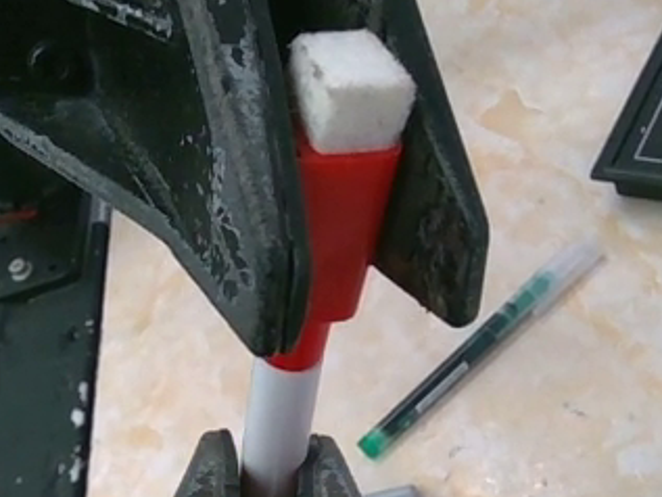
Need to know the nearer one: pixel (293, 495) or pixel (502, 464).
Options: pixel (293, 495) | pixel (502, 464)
pixel (293, 495)
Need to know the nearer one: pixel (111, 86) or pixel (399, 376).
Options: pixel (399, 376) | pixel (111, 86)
pixel (111, 86)
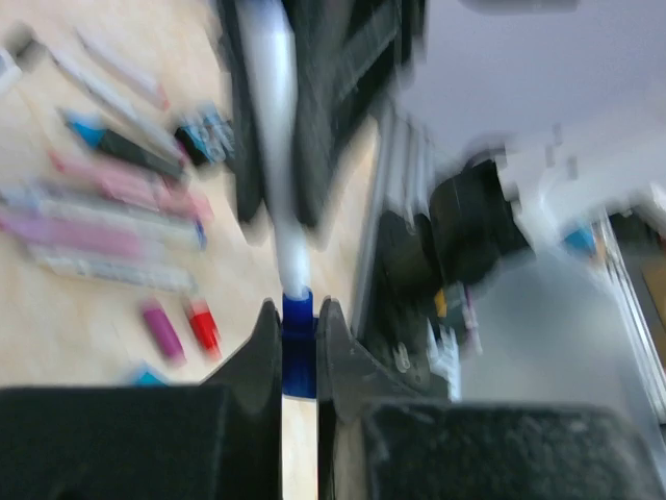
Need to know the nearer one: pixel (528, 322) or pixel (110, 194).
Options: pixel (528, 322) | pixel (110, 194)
pixel (110, 194)
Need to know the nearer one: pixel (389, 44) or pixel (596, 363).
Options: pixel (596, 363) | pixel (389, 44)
pixel (389, 44)
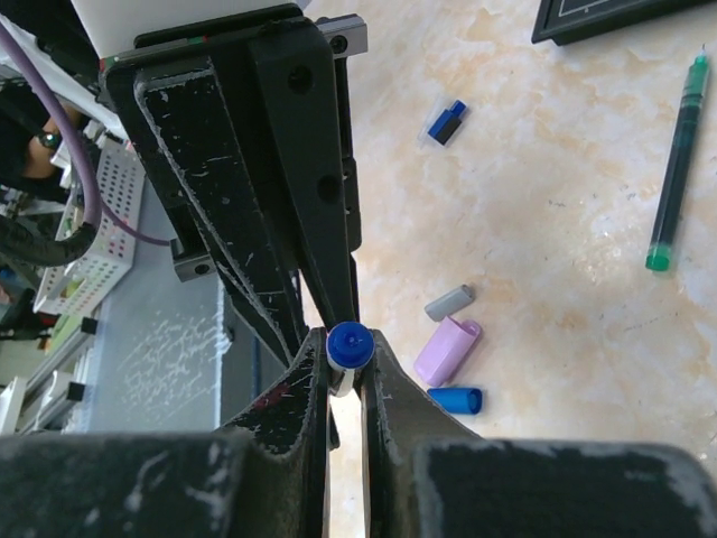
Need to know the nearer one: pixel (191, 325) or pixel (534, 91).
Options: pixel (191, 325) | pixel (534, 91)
pixel (534, 91)
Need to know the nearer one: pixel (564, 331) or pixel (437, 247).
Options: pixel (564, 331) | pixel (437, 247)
pixel (564, 331)
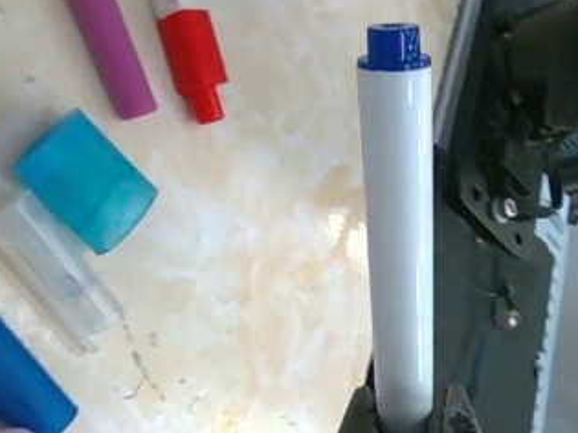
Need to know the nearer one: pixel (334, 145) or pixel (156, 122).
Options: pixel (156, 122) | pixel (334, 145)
pixel (156, 122)
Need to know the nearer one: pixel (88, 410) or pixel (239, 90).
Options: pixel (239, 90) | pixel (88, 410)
pixel (88, 410)
